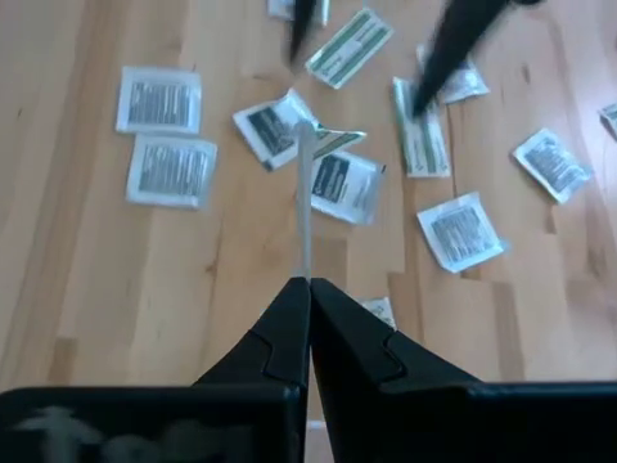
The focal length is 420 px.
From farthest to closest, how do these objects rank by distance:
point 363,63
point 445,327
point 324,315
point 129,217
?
1. point 363,63
2. point 445,327
3. point 129,217
4. point 324,315

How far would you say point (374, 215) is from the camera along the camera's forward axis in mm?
309

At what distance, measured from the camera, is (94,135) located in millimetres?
274

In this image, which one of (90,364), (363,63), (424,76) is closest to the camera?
(424,76)

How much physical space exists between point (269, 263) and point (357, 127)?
13.0 cm

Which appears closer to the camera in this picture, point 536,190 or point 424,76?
point 424,76

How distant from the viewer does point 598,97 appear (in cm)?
40.6

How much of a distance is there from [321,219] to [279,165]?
5.0cm

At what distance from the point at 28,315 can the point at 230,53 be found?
0.761 ft

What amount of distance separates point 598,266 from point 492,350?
12.3 centimetres

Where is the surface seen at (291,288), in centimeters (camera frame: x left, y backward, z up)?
(0.4, -9.8, -1.3)

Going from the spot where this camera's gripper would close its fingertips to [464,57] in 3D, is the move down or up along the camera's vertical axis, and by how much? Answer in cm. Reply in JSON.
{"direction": "up", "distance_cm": 6.5}

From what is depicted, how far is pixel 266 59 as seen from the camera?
32.7 centimetres

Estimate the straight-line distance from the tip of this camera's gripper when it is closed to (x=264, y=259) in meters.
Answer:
0.172

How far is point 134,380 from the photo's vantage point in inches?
9.35

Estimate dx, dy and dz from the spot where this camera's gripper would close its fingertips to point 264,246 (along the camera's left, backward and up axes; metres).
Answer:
(0.033, -0.172, 0.008)

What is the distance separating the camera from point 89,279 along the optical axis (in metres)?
0.247

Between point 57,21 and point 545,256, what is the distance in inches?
16.13

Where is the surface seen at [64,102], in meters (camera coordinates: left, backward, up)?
(0.169, -0.276, 0.089)

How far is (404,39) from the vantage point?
0.369 meters

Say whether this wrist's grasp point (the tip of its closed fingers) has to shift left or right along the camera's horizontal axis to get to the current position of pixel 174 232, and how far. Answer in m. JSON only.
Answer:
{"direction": "left", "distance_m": 0.091}

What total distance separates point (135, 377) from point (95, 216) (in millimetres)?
103

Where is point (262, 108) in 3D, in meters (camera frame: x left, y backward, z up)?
(0.034, -0.310, 0.092)

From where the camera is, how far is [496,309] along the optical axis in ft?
1.023

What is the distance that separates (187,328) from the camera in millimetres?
253

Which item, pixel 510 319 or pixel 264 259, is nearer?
pixel 264 259

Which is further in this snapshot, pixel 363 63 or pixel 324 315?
pixel 363 63
